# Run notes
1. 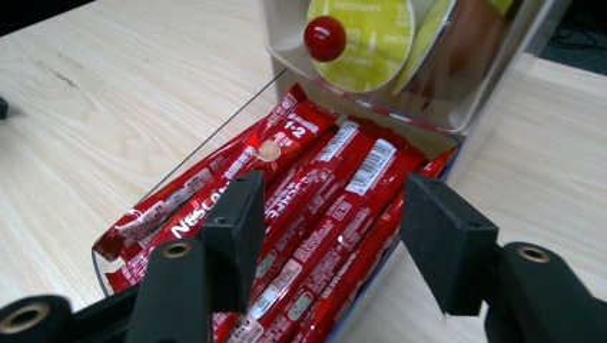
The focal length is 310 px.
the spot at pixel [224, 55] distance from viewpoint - 378 mm
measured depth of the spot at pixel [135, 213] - 155 mm
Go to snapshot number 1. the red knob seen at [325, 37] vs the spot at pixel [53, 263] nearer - The red knob seen at [325, 37]
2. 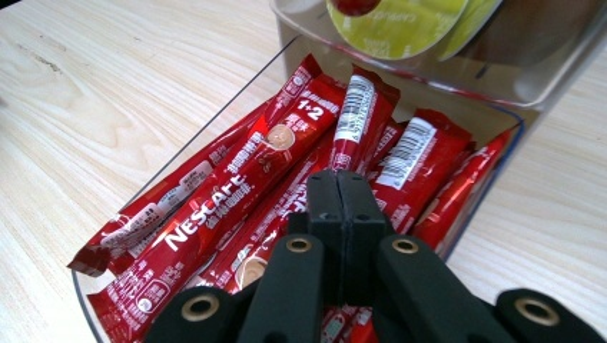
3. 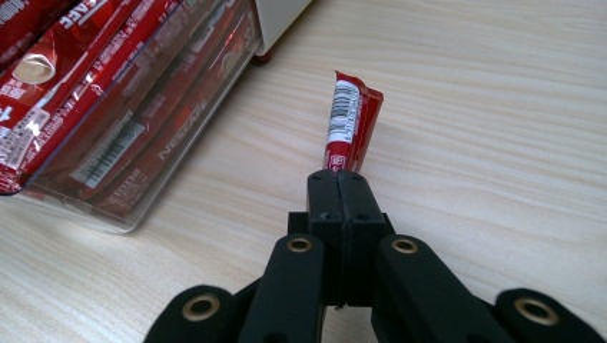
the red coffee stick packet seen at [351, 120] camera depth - 125 mm
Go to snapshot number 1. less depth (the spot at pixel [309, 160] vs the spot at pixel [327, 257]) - The spot at pixel [327, 257]
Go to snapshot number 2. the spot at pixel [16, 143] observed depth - 260 mm
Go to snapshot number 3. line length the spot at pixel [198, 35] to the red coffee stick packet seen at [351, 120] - 83 mm
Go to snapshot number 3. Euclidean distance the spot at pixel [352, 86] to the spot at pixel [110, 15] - 120 mm
